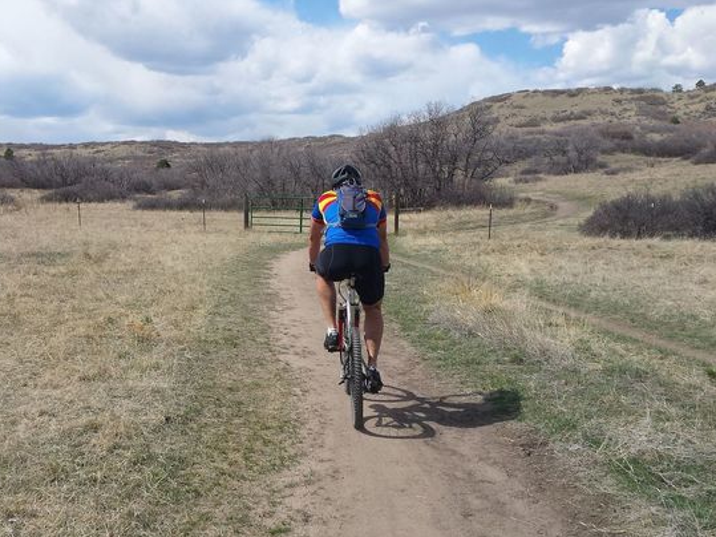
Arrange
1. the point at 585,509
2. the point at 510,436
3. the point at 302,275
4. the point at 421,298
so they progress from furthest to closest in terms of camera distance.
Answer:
the point at 302,275 → the point at 421,298 → the point at 510,436 → the point at 585,509

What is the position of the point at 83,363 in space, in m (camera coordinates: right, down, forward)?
(-2.69, 0.93, 6.84)

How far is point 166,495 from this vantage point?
4.24 metres

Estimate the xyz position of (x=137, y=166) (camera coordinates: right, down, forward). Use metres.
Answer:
(-21.02, -9.71, 67.36)

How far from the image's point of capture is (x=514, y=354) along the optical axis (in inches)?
301

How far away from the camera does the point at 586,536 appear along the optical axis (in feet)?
13.2

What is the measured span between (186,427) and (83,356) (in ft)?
7.57

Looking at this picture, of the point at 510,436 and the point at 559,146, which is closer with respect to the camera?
the point at 510,436

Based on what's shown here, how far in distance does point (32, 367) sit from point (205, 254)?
397 inches

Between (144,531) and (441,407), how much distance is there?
3042 millimetres

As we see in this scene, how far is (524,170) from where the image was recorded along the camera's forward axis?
2307 inches

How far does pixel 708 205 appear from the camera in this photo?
2401cm

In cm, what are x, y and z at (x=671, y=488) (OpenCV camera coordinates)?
(185, 130, 446)

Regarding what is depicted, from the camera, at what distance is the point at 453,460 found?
5032 mm

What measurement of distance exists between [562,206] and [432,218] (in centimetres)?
841

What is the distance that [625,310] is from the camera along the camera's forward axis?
11.0 meters

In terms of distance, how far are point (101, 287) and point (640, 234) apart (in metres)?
18.2

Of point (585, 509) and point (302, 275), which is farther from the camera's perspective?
point (302, 275)

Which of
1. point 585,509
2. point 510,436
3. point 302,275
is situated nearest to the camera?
point 585,509

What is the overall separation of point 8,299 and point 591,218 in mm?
20348

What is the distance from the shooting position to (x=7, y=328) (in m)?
8.33

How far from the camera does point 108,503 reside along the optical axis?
4.02 m

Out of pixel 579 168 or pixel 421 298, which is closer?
pixel 421 298
